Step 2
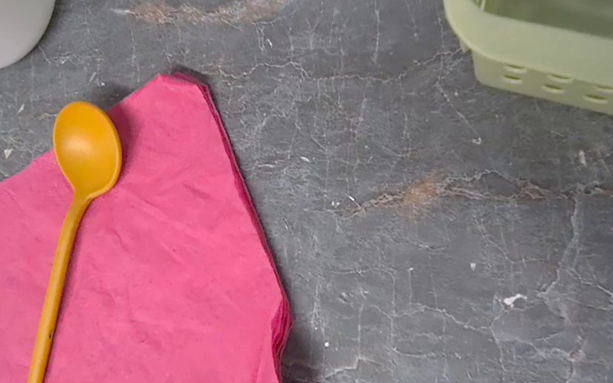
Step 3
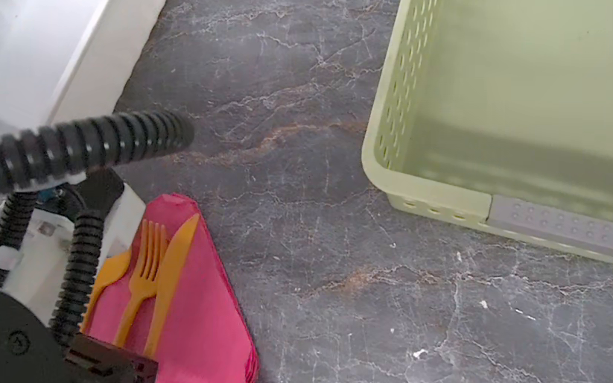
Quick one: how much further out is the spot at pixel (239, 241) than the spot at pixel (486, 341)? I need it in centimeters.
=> 5 centimetres
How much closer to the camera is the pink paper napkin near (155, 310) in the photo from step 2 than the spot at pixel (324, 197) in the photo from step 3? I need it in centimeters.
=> 9 centimetres
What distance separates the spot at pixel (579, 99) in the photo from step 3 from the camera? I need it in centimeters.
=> 31 centimetres
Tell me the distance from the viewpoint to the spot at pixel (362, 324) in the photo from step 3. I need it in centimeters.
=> 31 centimetres
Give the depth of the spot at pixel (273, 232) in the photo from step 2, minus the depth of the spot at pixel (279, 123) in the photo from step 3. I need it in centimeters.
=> -12 centimetres
